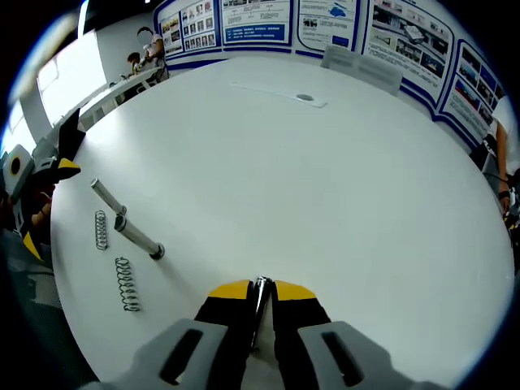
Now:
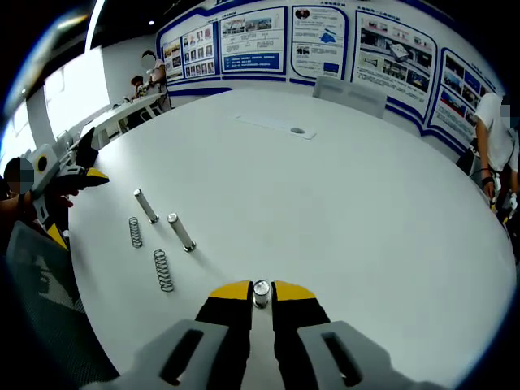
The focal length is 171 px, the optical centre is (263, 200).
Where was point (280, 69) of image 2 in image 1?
[286, 40]
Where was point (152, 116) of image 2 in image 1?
[146, 89]
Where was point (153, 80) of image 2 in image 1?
[150, 54]
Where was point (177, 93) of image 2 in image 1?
[176, 67]
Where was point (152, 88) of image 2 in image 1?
[149, 64]
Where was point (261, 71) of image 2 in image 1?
[265, 42]
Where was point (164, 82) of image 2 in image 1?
[162, 56]
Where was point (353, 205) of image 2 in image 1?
[376, 196]
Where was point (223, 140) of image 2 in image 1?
[213, 107]
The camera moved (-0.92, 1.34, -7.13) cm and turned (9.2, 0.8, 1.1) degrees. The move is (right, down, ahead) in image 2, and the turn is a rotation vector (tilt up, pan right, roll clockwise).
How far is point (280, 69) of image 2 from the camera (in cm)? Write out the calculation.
Same point in image 1: (286, 40)
Lens distortion: too large to triangulate
Estimated depth ≈ 177.8 cm
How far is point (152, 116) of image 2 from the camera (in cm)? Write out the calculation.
Same point in image 1: (146, 89)
Lens distortion: too large to triangulate
Estimated depth ≈ 160.9 cm
